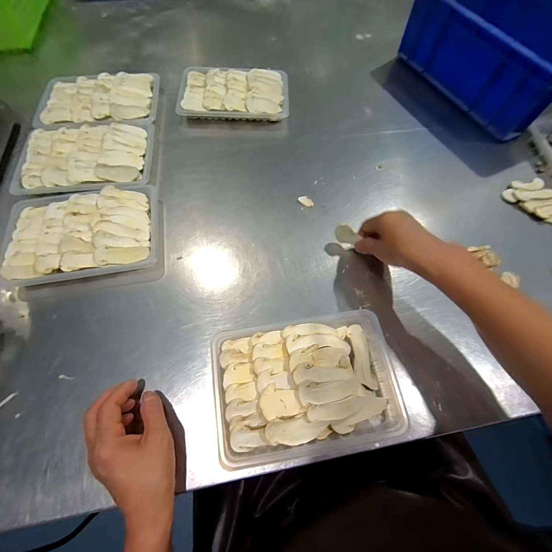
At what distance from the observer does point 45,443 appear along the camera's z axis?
30.6 centimetres

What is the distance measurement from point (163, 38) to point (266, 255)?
0.652 m

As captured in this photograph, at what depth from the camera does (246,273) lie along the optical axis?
40.6cm

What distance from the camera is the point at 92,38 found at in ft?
2.231

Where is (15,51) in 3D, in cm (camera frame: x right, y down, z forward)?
(-58.3, -50.2, 63.8)

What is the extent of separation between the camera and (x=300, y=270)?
0.412 m

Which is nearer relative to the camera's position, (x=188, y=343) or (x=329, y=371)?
(x=329, y=371)

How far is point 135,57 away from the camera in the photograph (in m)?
0.662

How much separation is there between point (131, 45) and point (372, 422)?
3.009 feet

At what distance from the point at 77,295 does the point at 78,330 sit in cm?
4.9

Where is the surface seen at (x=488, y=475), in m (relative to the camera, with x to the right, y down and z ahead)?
(0.284, 0.268, 0.374)

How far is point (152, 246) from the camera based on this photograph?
40.2cm

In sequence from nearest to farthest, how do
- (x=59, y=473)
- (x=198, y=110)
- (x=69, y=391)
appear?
(x=59, y=473) → (x=69, y=391) → (x=198, y=110)

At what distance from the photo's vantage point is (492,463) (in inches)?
14.67

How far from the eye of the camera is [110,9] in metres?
0.717

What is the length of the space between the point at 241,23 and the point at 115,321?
0.782m

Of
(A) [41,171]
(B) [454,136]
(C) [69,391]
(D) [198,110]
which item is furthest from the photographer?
(B) [454,136]

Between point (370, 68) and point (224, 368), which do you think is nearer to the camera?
point (224, 368)

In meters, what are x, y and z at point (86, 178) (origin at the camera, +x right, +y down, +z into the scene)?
(-0.299, -0.153, 0.446)

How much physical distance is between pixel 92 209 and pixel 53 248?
75 millimetres

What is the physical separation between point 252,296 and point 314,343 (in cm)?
10.9

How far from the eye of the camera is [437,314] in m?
0.385

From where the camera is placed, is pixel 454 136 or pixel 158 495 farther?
pixel 454 136
